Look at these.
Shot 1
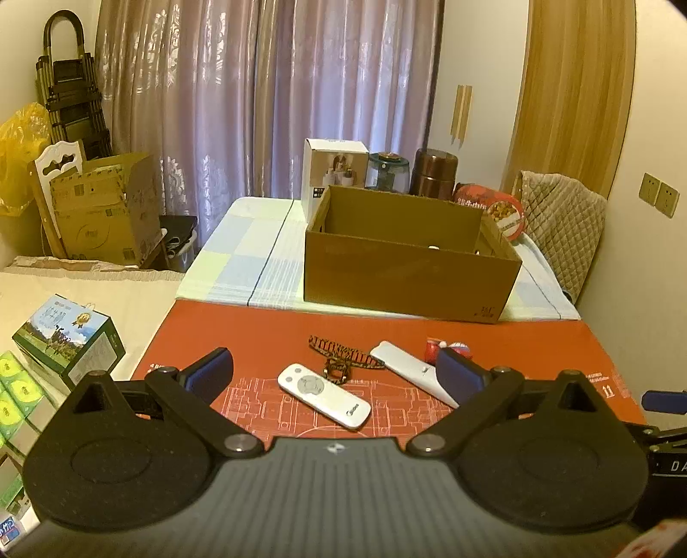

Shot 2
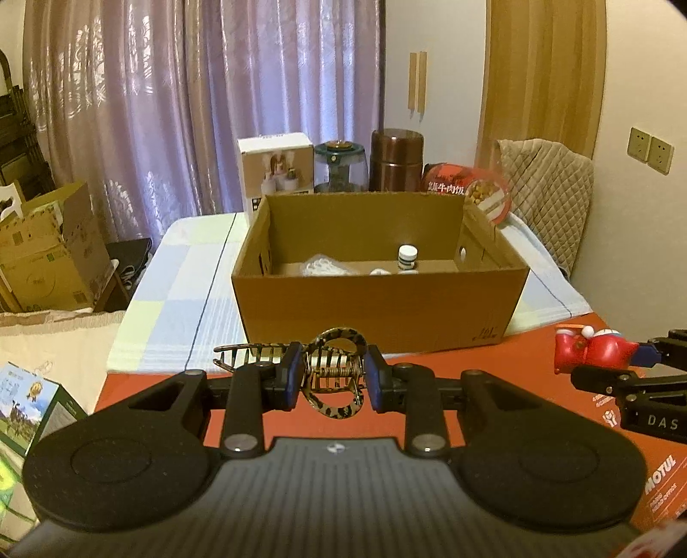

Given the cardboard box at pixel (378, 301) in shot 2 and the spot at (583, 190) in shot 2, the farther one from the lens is the spot at (583, 190) in shot 2.
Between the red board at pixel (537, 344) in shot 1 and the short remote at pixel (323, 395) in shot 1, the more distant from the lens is the red board.
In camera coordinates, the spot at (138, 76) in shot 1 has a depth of 123.6 cm.
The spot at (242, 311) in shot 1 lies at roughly 48.1 cm from the camera.
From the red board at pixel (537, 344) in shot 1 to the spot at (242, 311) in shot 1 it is 49.4 cm.
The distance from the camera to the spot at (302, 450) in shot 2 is 5.8 cm.
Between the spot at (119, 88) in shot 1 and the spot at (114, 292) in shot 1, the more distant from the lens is the spot at (119, 88) in shot 1.
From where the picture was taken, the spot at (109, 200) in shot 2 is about 135.1 cm away.
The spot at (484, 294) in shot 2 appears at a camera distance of 33.4 cm.
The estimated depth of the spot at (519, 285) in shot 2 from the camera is 33.0 cm.
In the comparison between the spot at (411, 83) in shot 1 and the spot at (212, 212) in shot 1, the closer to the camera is the spot at (411, 83) in shot 1.
